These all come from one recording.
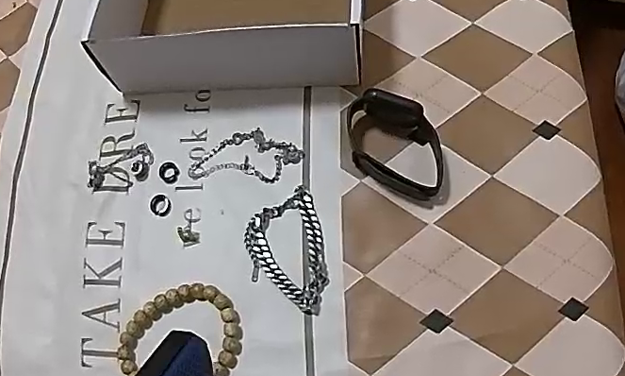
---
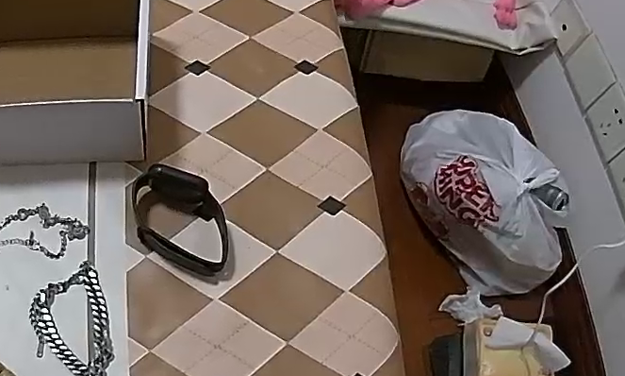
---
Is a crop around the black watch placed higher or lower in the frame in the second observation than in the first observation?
lower

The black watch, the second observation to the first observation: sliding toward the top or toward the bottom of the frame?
toward the top

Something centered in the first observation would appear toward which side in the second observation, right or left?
left

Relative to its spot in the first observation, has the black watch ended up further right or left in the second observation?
left

